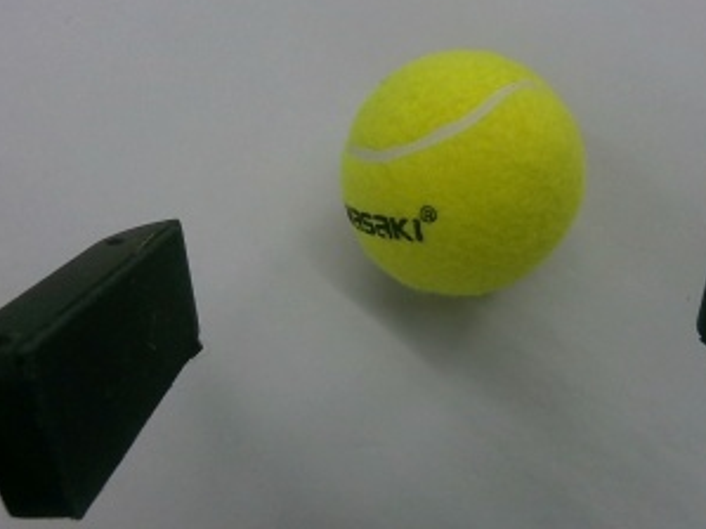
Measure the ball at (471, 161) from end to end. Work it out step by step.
Real span ≈ 6.1 cm
Edge pixels: (373, 260), (547, 86)
Span in the image = √((547 − 373)² + (260 − 86)²) = 246 px
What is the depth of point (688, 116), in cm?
19.0
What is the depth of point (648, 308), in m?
0.162
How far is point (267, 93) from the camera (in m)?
0.199
